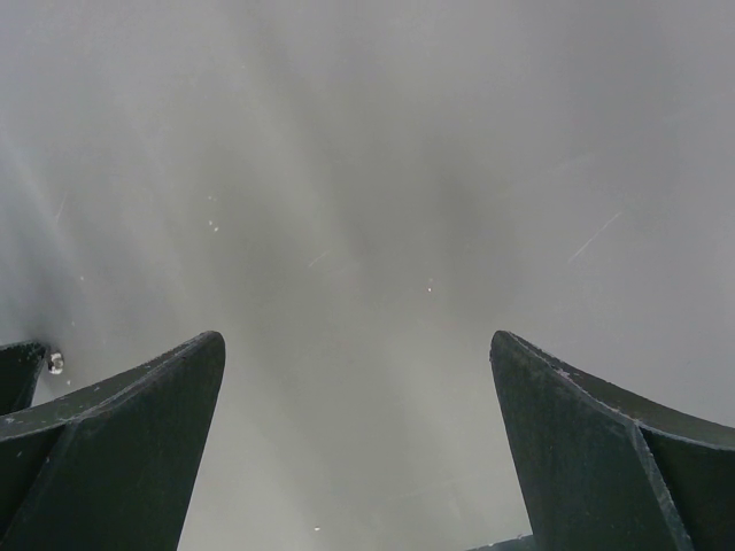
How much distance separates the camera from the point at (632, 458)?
That's 2.8 in.
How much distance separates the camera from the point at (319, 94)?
That's 9.5 in.
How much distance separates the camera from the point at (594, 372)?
That's 9.0 in.
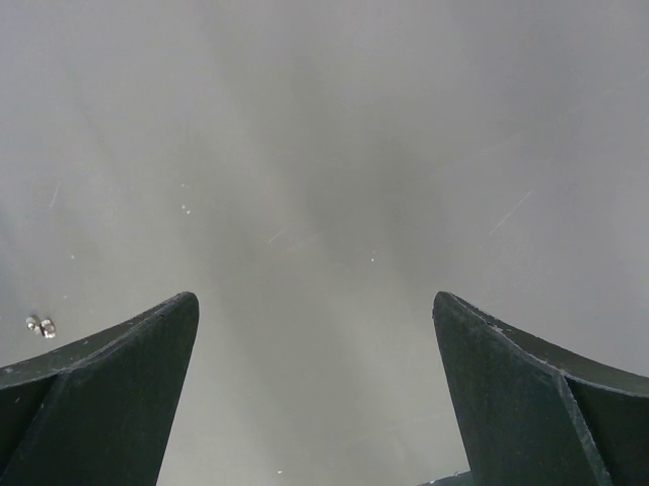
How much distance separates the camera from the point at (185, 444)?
That's 12.1 in.
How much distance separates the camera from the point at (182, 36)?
That's 10.3 in.
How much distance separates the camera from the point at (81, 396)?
That's 3.1 in.
